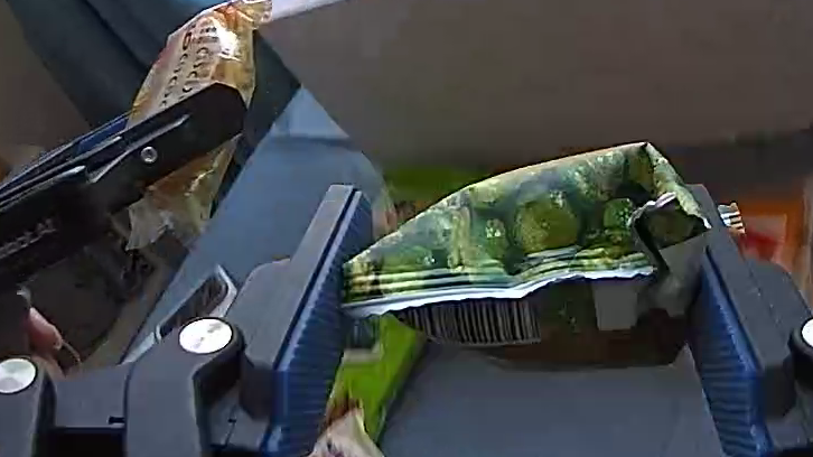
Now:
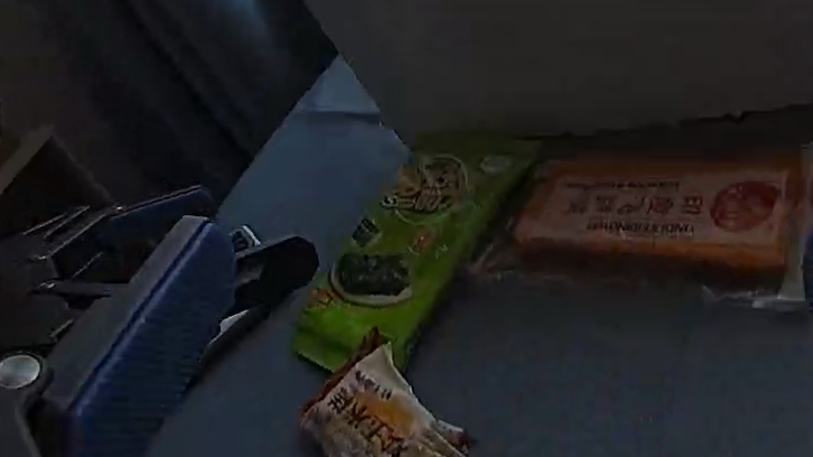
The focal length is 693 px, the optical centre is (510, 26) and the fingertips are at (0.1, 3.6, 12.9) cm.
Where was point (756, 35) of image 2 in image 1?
[750, 59]
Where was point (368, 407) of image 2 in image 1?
out of view
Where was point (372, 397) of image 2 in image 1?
out of view
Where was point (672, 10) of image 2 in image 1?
[655, 35]
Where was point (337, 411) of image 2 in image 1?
out of view
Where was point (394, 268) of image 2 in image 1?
[365, 321]
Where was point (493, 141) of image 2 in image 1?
[467, 173]
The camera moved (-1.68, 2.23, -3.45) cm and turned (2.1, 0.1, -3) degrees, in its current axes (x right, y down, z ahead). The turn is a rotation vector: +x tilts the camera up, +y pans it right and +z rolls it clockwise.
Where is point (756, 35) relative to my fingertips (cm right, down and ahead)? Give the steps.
Same point in image 1: (750, 59)
Lens distortion: small
With the camera's turn undone = (750, 59) rotated by (-2.1, -0.1, 3) degrees = (747, 97)
Shift in y = 97 - 35 = 62 px
Pixels from centre = 97 - 26 = 71 px
Depth = (focal length * move down - pixels from centre * move ahead) / shift = (693 * 2.23 - 71 * (-3.45)) / 62 = (1545.39 - (-244.95)) / 62 = 1790.34 / 62 = 28.9 cm
Right of the camera: about 10.8 cm
Down from the camera: about 0.4 cm
From the fingertips = (right, down, depth) - fingertips = (10.8, 0.4, 28.9) - (0.1, 3.6, 12.9) = (10.7, -3.2, 16.0) cm
Is that point where the fingertips would close? no
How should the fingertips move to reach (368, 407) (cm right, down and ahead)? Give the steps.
Same point in image 1: out of view, so can't triangulate
Depth by eye: about 23.6 cm
Right of the camera: about -5.5 cm
Down from the camera: about 14.8 cm
From the fingertips = (right, down, depth) - fingertips = (-5.5, 14.8, 23.6) - (0.1, 3.6, 12.9) = (-5.6, 11.2, 10.7) cm
Is that point where the fingertips would close? no
